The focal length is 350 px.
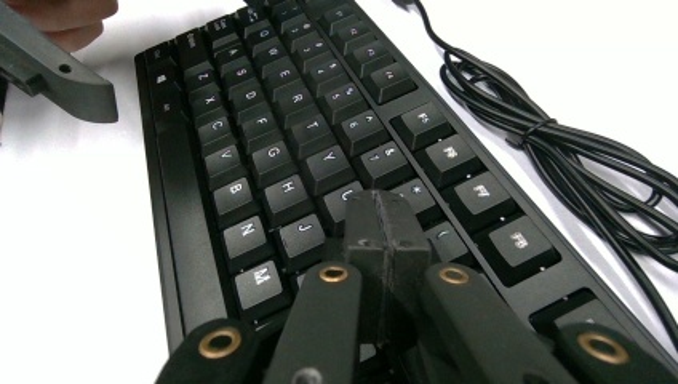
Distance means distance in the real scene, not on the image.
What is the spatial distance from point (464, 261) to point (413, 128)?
5.4 cm

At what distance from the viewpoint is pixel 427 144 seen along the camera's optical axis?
0.132m

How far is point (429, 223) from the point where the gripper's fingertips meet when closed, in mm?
22

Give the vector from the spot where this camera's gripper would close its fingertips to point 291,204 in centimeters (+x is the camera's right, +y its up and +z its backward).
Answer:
(-2.6, 0.4, -1.4)

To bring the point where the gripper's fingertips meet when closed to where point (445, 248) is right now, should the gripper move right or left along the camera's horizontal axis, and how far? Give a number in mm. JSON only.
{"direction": "right", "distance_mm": 24}

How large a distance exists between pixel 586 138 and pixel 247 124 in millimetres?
136

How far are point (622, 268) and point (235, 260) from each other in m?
0.130

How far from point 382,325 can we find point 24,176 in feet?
0.691

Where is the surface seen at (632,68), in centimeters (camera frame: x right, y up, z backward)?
(13.4, 5.7, -15.7)

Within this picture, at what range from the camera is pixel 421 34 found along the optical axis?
193 mm

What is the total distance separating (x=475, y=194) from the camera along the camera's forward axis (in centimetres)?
11.4

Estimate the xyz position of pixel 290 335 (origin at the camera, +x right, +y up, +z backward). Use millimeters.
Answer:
(-7, -22, -54)

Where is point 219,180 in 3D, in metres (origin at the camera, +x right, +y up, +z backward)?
(-0.047, 0.005, -0.139)

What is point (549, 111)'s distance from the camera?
152mm

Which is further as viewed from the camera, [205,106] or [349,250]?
[205,106]

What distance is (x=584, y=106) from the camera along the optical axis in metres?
0.151

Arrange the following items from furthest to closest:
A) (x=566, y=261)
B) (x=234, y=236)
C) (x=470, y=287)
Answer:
1. (x=234, y=236)
2. (x=566, y=261)
3. (x=470, y=287)

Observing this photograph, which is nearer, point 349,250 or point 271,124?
point 349,250

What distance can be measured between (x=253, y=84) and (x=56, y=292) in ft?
0.404

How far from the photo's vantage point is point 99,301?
0.138 meters

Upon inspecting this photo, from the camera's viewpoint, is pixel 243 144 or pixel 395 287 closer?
pixel 395 287

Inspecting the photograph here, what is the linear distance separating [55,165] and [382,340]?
7.88 inches

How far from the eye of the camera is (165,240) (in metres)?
0.133

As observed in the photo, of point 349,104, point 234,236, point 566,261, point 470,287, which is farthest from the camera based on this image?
point 349,104

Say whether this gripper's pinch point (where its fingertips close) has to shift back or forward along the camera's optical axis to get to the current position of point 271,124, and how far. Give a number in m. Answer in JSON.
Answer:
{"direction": "forward", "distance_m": 0.037}

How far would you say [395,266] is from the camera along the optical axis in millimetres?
74

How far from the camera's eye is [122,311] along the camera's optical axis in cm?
13.5
